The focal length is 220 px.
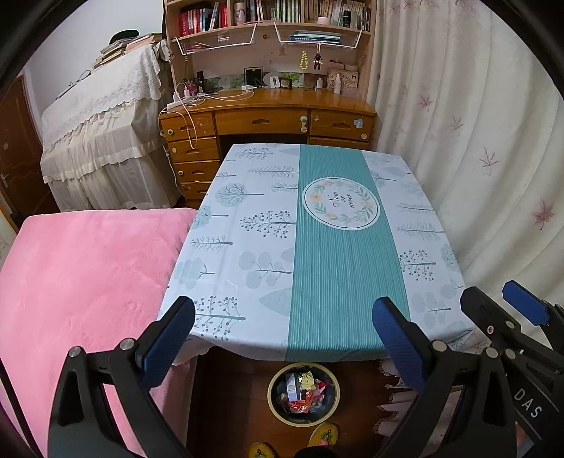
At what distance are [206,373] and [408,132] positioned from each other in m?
1.33

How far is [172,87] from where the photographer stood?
1.02m

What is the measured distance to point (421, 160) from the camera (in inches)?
23.64

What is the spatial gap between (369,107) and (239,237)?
1.03 metres

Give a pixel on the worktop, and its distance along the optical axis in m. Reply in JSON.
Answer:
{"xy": [247, 246], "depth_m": 0.447}

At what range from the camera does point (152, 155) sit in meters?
1.11

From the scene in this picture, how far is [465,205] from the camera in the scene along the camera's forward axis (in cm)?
40.2

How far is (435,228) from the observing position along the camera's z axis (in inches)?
18.93

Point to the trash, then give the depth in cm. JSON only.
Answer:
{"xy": [303, 388], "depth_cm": 66.2}

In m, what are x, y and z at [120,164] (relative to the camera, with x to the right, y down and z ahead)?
(-1.038, -0.480, 1.056)

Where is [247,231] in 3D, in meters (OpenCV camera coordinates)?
(-0.074, -0.016, 0.473)

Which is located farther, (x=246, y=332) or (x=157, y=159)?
(x=157, y=159)

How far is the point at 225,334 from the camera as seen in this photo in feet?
1.08

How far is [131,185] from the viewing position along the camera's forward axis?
1189 millimetres

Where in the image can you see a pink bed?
[88,282]

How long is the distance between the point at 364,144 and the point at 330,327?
1.03 metres

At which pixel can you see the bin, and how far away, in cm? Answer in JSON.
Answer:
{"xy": [273, 405], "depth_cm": 55.6}

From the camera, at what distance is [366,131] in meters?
0.98

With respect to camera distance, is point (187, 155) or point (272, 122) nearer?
point (272, 122)

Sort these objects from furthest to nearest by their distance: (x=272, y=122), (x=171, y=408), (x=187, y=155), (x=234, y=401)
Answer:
(x=187, y=155) → (x=272, y=122) → (x=234, y=401) → (x=171, y=408)

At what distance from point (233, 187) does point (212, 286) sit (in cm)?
29.6
